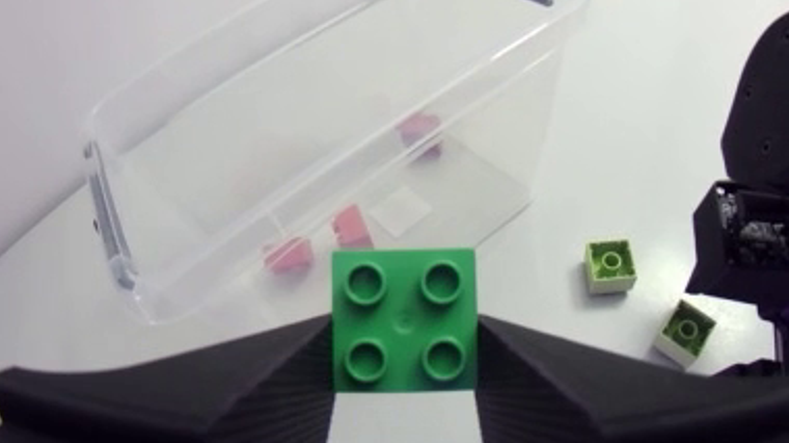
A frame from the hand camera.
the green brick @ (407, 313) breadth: 3.2 centimetres
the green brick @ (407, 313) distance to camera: 10.1 centimetres
